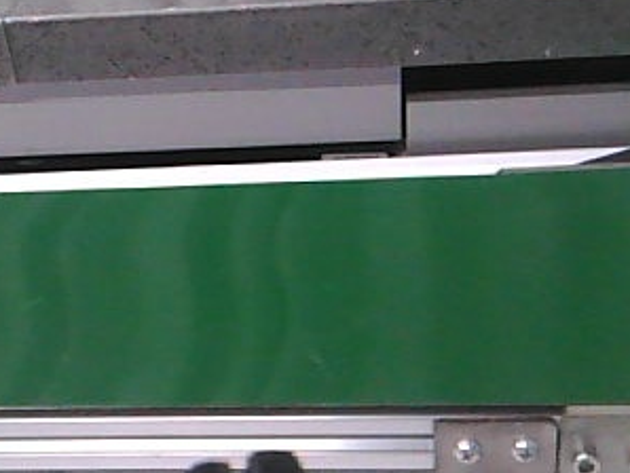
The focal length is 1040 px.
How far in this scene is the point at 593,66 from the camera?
1.968 feet

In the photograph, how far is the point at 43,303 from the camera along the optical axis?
353 mm

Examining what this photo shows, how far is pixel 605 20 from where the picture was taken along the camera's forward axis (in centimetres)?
56.0

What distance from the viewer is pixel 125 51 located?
1.894ft

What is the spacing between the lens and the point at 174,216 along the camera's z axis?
40.5 cm

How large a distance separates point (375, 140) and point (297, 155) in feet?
0.155

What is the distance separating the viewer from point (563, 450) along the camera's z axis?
29.2 centimetres

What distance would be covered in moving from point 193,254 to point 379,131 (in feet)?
0.843

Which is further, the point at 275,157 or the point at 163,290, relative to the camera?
the point at 275,157

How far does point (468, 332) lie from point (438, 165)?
0.928 ft

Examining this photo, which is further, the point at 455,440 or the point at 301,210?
the point at 301,210

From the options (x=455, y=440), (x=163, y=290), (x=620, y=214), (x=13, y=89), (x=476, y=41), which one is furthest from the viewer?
(x=13, y=89)

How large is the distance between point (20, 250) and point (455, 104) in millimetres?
300

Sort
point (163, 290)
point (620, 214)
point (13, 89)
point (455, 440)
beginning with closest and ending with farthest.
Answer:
point (455, 440), point (163, 290), point (620, 214), point (13, 89)

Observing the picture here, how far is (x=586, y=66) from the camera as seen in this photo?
1.968ft

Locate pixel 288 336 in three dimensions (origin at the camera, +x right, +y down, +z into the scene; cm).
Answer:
(-0.8, 3.2, 32.8)

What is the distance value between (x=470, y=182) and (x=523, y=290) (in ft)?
0.266

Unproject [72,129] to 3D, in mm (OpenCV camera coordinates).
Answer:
(-145, -64, 618)

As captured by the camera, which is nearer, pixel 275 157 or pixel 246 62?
pixel 246 62

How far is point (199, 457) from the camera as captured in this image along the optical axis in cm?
30.2

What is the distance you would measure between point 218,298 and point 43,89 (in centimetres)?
30.4

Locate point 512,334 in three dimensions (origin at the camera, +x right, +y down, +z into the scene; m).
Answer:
(0.060, 0.030, 0.323)

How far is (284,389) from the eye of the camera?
0.304 metres
